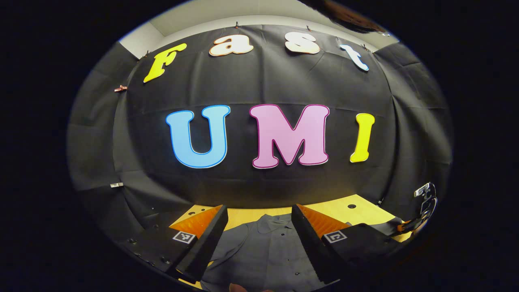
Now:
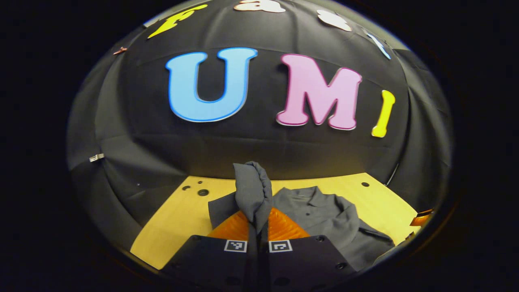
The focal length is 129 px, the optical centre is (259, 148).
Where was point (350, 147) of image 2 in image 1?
[328, 176]
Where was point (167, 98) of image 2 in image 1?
[171, 149]
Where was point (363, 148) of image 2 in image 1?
[344, 174]
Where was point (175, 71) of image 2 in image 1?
[173, 127]
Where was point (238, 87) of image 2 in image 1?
[220, 141]
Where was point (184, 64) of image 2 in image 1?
[179, 122]
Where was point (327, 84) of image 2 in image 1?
[293, 128]
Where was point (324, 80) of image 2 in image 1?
[290, 124]
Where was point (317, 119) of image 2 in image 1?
[287, 160]
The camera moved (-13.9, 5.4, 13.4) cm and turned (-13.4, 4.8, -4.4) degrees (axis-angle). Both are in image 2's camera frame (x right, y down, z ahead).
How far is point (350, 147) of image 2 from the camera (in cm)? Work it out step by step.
Same point in image 1: (328, 176)
Lens distortion: too large to triangulate
Estimated depth ≈ 51.3 cm
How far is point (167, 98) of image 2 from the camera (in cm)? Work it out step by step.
Same point in image 1: (171, 149)
Lens distortion: too large to triangulate
Estimated depth ≈ 36.1 cm
